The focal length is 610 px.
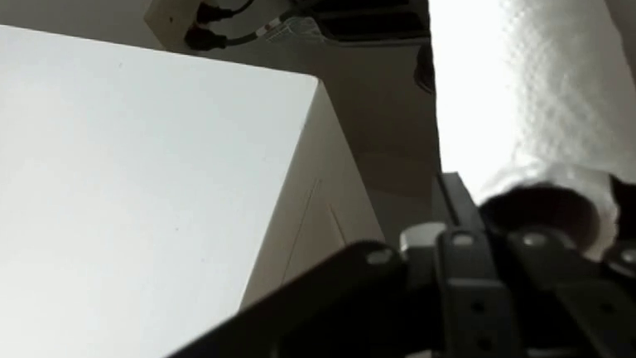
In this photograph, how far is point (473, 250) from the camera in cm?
12.2

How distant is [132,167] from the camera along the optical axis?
298mm

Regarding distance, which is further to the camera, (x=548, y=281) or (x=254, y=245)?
(x=254, y=245)

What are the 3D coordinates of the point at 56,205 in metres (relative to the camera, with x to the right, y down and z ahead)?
(-0.123, 0.012, 0.297)

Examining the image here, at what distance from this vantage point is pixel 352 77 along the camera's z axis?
1202 millimetres

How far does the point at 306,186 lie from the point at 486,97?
0.155 metres

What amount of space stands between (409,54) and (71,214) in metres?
0.857

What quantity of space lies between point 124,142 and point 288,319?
225mm

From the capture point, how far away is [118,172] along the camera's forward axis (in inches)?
11.72

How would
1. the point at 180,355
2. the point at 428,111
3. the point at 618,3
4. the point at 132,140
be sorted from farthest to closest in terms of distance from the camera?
1. the point at 428,111
2. the point at 618,3
3. the point at 132,140
4. the point at 180,355

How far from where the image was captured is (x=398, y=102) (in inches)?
49.19

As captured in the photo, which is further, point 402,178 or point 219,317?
point 402,178

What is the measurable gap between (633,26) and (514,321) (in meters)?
0.920

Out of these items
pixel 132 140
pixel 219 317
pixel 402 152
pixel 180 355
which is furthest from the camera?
pixel 402 152

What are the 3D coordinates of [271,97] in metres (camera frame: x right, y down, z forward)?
(-0.023, -0.041, 0.301)

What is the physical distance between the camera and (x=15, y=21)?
52.9 cm

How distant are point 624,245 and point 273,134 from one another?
0.635 feet

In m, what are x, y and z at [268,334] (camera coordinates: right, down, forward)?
(-0.008, 0.025, 0.100)

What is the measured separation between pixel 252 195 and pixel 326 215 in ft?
0.227

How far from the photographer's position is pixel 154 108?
31.0 cm

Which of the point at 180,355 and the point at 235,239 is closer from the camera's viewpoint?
the point at 180,355

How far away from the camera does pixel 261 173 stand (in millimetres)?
284

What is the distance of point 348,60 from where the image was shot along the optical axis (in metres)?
1.144
